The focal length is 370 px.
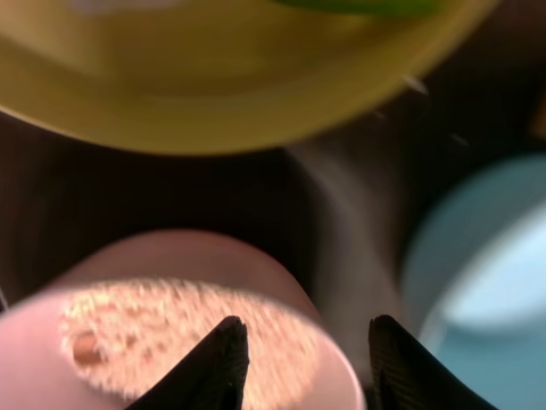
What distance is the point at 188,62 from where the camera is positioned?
11.0 cm

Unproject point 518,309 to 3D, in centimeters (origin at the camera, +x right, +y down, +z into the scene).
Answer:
(11.1, 4.7, 15.8)

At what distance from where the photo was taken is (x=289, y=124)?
107mm

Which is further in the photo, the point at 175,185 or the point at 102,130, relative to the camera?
the point at 175,185

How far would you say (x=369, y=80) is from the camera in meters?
0.104

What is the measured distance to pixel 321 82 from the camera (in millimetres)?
109

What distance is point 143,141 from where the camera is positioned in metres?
0.106

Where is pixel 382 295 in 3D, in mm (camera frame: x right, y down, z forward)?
(47, 38, 153)

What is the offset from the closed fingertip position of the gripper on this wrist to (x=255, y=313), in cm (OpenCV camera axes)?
(-1.3, 0.7, 4.4)

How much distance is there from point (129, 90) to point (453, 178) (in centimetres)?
11.3

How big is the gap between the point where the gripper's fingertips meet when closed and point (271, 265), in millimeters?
42

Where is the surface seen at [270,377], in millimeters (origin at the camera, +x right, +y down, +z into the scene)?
(-1, 72, 154)

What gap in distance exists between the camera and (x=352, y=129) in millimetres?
123

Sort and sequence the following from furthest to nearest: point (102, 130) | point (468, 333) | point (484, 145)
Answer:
1. point (468, 333)
2. point (484, 145)
3. point (102, 130)

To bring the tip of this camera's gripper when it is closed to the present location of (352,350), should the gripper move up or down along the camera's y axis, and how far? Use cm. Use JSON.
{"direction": "down", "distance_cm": 3.2}

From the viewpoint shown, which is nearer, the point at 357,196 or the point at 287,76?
the point at 287,76

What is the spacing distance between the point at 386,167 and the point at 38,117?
10.5cm

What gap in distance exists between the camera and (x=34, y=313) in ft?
0.437

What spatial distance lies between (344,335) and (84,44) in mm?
143

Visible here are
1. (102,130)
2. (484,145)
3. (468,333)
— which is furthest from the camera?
(468,333)

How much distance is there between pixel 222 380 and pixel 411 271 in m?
0.100

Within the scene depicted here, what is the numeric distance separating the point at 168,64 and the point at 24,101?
0.038 metres

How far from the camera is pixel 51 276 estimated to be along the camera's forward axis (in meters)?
0.142

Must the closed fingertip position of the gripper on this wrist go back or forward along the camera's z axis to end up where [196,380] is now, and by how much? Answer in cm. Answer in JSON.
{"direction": "back", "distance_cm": 3.2}

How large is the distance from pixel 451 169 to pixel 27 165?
0.143m

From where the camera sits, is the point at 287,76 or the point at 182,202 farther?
the point at 182,202

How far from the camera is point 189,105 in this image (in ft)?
0.370
